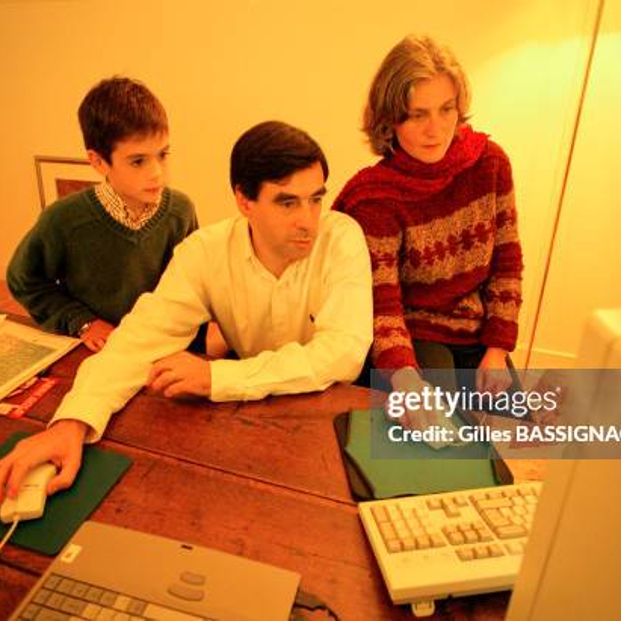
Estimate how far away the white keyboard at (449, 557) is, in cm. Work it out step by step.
Edges: (357, 511), (541, 488)
Actual span: about 23.3 cm
Apparent span = sqrt((541 - 357)^2 + (511 - 488)^2) = 185 px
Focal length: about 490 px
Depth = focal length * actual span / apparent span = 490 * 23.3 / 185 = 61.7 cm
